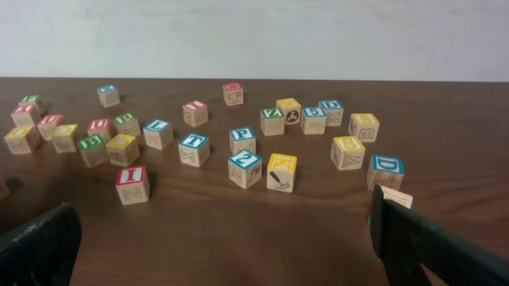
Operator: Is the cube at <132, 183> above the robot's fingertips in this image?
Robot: Yes.
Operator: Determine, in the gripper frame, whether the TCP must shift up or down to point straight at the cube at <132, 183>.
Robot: It's down.
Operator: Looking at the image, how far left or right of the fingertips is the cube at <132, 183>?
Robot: Close to 0.101 metres left.
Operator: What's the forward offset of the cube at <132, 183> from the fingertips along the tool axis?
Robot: About 0.189 metres.
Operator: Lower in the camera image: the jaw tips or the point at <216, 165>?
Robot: In the camera image, the jaw tips appear lower than the point at <216, 165>.
